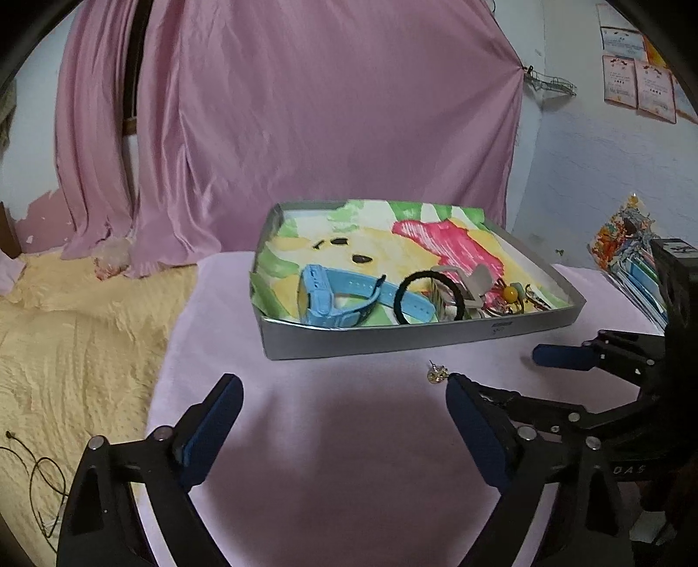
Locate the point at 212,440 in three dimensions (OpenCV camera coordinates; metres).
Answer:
(-0.045, 0.046, 0.074)

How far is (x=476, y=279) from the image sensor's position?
22.0cm

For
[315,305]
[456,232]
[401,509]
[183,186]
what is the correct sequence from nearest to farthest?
[401,509] → [315,305] → [456,232] → [183,186]

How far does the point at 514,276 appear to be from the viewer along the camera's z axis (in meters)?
0.310

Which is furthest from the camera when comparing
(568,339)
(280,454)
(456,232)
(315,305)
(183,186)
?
(183,186)

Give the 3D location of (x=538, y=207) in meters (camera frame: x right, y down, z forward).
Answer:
(1.015, -0.511, 1.083)

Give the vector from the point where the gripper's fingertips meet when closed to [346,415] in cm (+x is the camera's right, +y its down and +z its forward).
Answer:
(0.1, 3.2, 2.0)

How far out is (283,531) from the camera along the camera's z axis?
9.2cm

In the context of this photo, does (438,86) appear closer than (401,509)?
No

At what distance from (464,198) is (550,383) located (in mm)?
1060

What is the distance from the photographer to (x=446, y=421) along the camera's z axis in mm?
151

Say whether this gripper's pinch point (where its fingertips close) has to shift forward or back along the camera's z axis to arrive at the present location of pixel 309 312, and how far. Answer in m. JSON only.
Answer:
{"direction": "forward", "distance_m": 0.040}

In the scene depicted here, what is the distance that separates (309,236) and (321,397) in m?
0.221

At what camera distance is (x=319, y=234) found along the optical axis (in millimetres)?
333

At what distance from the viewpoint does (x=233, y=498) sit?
10.1cm

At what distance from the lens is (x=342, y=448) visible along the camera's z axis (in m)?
0.134

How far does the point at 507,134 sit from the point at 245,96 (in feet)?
3.580

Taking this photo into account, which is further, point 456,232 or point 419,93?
point 419,93

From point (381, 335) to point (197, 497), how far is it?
0.489ft

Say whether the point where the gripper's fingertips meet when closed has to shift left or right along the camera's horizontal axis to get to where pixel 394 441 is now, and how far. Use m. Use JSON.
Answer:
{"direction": "right", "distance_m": 0.028}

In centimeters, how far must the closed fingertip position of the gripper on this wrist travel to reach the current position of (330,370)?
4.8

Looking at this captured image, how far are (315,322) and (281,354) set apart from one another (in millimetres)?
32

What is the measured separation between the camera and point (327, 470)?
0.401 feet

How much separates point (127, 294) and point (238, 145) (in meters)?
0.602

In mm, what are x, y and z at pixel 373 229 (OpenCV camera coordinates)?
(38, -102, 357)

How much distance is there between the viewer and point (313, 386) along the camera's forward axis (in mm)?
165
